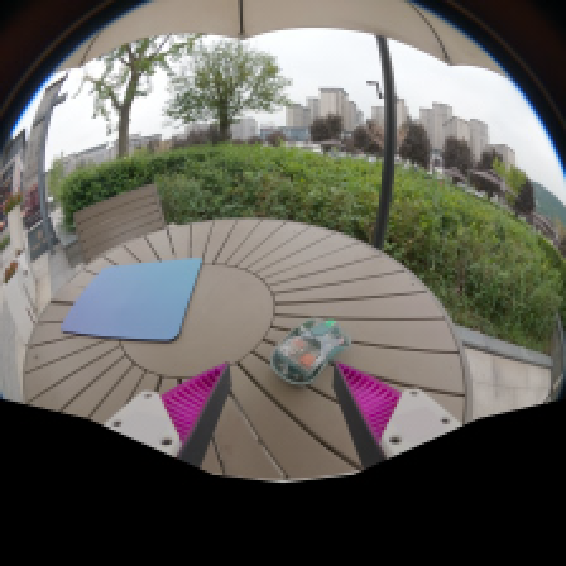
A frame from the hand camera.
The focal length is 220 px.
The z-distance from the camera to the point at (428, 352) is 23.2 centimeters.
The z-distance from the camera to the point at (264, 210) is 192.6 centimeters.
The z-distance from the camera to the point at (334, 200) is 158.3 centimeters.
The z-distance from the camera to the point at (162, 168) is 290.9 centimeters.
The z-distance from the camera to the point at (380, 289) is 34.5 centimeters.
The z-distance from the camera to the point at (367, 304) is 31.5 centimeters.
